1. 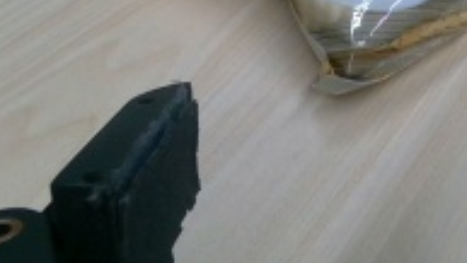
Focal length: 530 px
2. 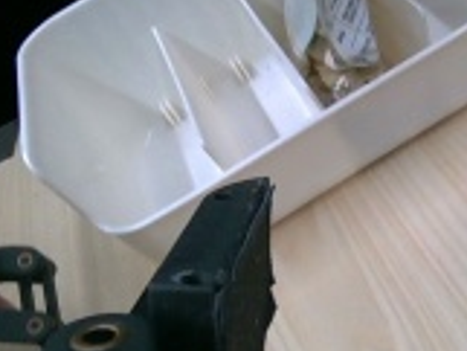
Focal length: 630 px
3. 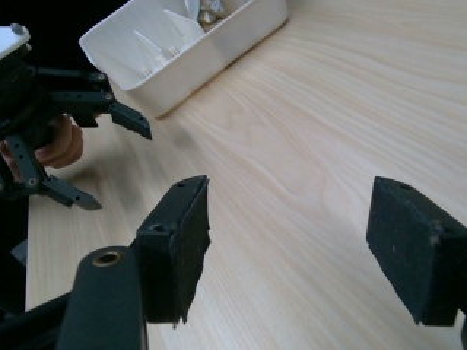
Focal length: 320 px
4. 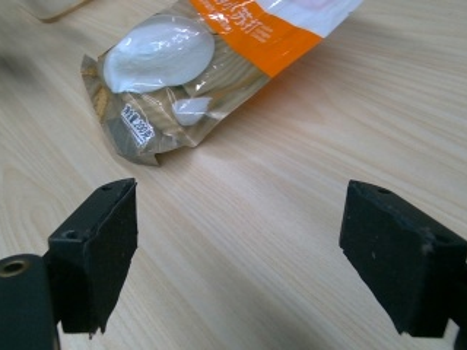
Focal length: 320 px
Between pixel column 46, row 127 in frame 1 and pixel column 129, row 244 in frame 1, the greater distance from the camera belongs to pixel column 46, row 127 in frame 1.
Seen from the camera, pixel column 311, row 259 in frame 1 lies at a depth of 15.7 centimeters.
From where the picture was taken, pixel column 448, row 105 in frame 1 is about 18.4 centimeters away.
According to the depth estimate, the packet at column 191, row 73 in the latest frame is 21.1 centimeters from the camera.
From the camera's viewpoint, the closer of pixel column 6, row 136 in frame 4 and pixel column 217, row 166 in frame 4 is pixel column 217, row 166 in frame 4.
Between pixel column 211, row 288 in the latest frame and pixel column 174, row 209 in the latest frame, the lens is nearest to pixel column 211, row 288 in the latest frame.
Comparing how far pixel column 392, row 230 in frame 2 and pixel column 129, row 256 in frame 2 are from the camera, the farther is pixel column 129, row 256 in frame 2.
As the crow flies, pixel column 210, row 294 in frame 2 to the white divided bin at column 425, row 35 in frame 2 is 22.7 centimeters.
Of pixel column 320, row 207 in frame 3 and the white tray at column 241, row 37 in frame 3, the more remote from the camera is the white tray at column 241, row 37 in frame 3.
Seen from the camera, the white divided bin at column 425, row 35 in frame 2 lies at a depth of 26.8 centimeters.
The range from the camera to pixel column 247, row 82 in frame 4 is 19.2 centimeters.
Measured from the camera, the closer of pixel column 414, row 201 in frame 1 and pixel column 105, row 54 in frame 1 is pixel column 414, row 201 in frame 1.
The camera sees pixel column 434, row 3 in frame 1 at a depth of 18.8 centimeters.
